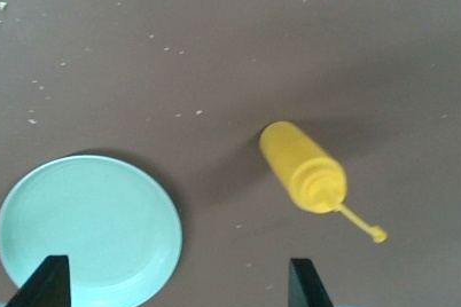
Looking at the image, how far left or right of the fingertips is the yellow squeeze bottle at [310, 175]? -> My estimate is 3.6 inches right.
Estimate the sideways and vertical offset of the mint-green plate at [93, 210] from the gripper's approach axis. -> The gripper should go 4.7 inches left and 3.5 inches down.
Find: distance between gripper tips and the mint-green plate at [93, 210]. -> It's 14.3 inches.
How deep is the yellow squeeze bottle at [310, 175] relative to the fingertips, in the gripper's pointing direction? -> Approximately 7.8 inches.
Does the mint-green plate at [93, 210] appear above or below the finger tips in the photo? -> In the photo, the mint-green plate at [93, 210] is above the finger tips.
